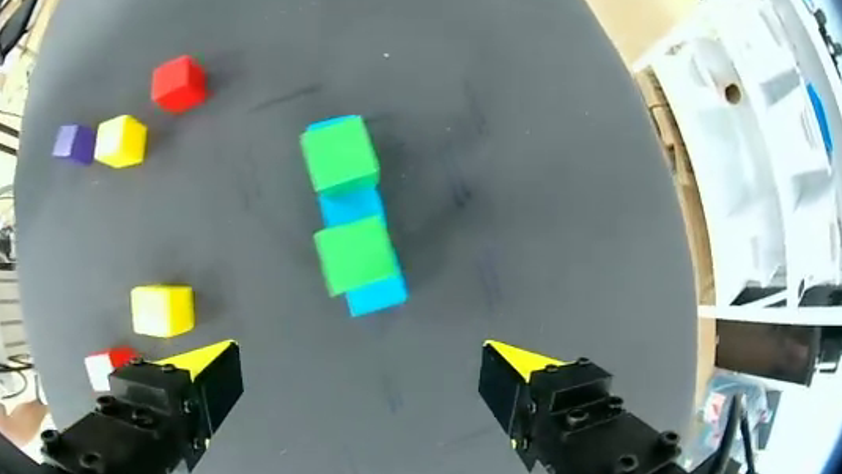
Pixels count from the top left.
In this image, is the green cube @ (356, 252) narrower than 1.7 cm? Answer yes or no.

No

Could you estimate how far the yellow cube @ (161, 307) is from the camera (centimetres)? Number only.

17.4

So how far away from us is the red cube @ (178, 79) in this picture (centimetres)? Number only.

19.1

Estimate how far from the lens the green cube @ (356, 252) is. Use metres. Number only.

0.148

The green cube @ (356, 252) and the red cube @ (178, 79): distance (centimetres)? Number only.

18.1

